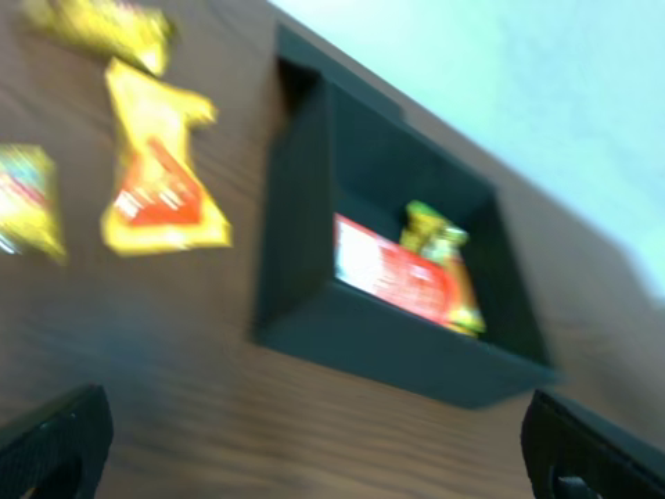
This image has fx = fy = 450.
the depth at the spot at pixel (17, 139)?
=> 23.3 centimetres
Identify whichever of the spot at pixel (590, 194) and the spot at pixel (67, 282) lies farther from the camera.
=> The spot at pixel (590, 194)
Report the depth value at the spot at pixel (389, 228).
=> 42.3 centimetres
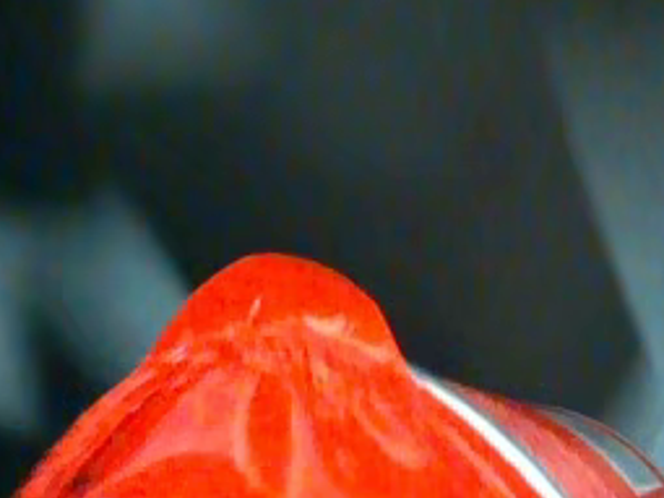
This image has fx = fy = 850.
the depth at the spot at pixel (470, 186)?
=> 17.0 centimetres
Identify whichever of the spot at pixel (170, 202) and the spot at pixel (433, 457) lies farther from the camera.
=> The spot at pixel (170, 202)
Report the depth value at the spot at pixel (480, 272).
=> 17.4 centimetres
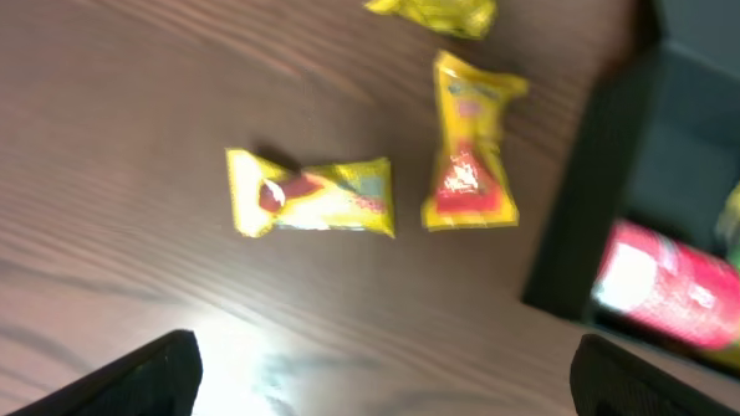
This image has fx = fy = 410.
the depth at the spot at pixel (355, 185)?
=> 27.4 centimetres
Identify whichever of the spot at pixel (24, 81) and the spot at pixel (617, 263) lies farther from the camera.
=> The spot at pixel (24, 81)
Report the depth value at the spot at pixel (269, 261).
=> 29.1 centimetres
